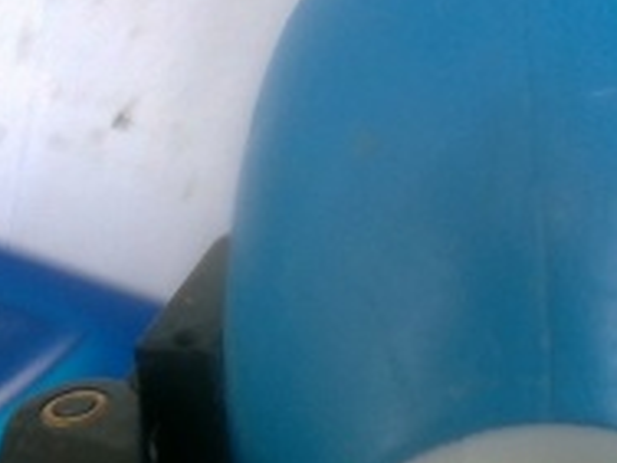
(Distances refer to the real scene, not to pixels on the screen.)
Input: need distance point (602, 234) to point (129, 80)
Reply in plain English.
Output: In the real scene, point (602, 234) and point (129, 80) are separated by 29.1 centimeters, point to point.
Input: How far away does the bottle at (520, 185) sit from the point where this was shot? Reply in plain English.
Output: From the lens, the bottle at (520, 185) is about 6.6 centimeters away.
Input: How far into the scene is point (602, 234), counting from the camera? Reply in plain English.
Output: The estimated depth of point (602, 234) from the camera is 6.3 centimeters.
